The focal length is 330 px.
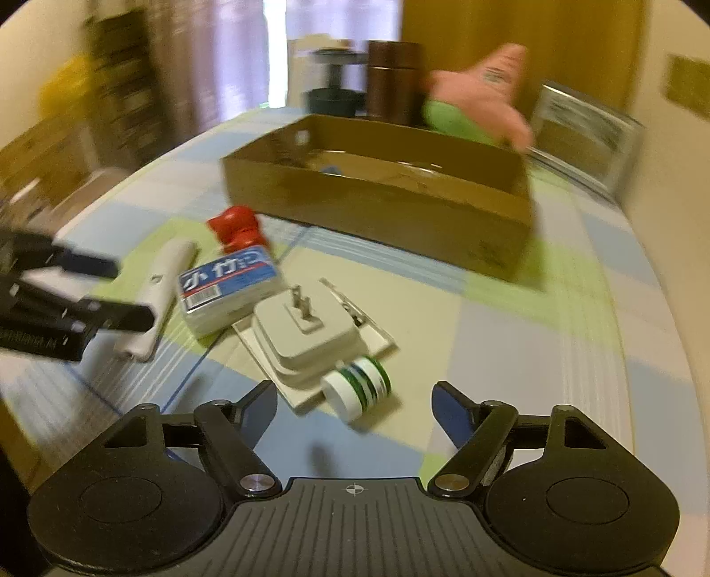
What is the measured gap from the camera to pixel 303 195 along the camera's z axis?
12.71 inches

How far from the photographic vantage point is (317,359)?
0.208 metres

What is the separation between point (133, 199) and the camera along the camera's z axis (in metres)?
0.394

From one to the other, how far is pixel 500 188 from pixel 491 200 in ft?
0.136

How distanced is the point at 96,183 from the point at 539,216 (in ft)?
5.319

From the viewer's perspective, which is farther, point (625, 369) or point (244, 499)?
point (625, 369)

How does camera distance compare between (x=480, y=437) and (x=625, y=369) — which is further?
(x=625, y=369)

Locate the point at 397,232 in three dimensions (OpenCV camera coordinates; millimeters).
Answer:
(41, -70, 309)

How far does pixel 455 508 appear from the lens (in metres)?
0.050

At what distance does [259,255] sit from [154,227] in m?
0.191

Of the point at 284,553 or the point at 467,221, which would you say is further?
the point at 467,221

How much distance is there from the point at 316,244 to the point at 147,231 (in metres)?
0.214

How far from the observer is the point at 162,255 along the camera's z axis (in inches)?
11.31

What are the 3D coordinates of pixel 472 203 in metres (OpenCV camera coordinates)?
(0.153, -0.135, 0.399)

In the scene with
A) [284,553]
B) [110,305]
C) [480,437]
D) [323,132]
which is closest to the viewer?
[284,553]

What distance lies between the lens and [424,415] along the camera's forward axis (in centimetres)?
20.5

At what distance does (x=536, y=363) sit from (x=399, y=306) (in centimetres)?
12.3

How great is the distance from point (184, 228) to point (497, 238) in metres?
0.331

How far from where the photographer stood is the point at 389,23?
1081mm

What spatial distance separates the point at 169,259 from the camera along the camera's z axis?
283 mm

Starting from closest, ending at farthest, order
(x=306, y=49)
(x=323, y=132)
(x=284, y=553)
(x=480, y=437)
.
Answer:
(x=284, y=553) → (x=480, y=437) → (x=323, y=132) → (x=306, y=49)

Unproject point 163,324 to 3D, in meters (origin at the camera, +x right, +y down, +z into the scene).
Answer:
(-0.162, 0.015, 0.249)

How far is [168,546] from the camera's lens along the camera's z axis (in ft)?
0.117
